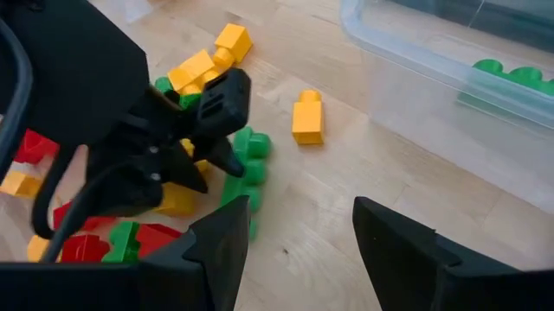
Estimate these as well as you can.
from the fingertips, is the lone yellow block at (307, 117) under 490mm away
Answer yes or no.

yes

